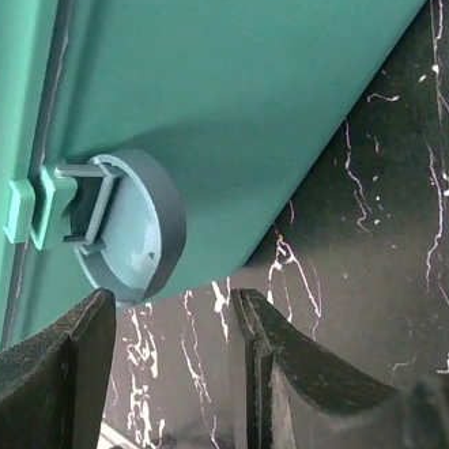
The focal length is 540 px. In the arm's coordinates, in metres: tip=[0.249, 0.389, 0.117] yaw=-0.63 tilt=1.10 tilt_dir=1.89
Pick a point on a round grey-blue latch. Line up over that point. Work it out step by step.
Round grey-blue latch: pixel (131, 259)
Spot straight below the gripper: (170, 297)
Gap right in the picture ≈ -0.010 m
Gap up in the picture ≈ 0.010 m
Picture right, in the arm's axes = (cos(yaw), sin(yaw)) = (cos(-0.63), sin(-0.63)) = (0.808, -0.589)
Picture up, in the arm's axes = (-sin(yaw), cos(yaw)) = (0.589, 0.808)
Move = gap right × picture right + gap up × picture up = -0.010 × (0.808, -0.589) + 0.010 × (0.589, 0.808) = (-0.002, 0.014) m
Target = tip + move = (0.249, 0.389) + (-0.002, 0.014) = (0.247, 0.403) m
Distance to move = √((-0.002)² + 0.014²) = 0.014 m
Already lined up (within 0.02 m)? 0.014 < 0.02, so yes
